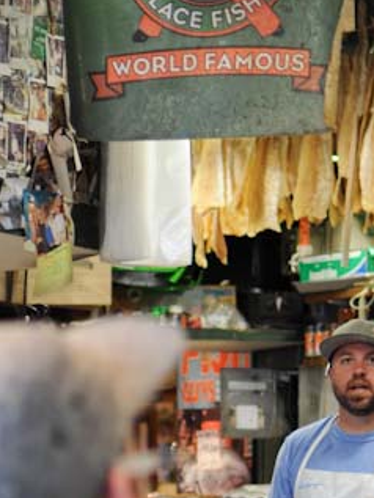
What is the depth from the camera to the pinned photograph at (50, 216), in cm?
530.5
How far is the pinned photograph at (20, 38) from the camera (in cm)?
511.7
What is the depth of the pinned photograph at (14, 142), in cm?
513.7
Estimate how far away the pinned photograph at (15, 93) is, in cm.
511.3
